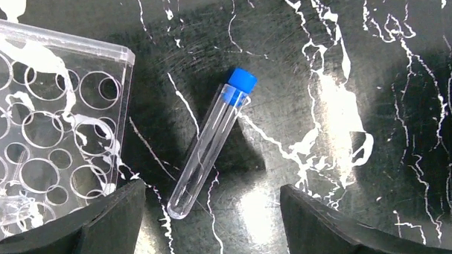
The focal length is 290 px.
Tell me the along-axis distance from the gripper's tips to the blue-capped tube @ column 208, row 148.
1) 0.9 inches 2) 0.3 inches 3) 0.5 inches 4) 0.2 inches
1)
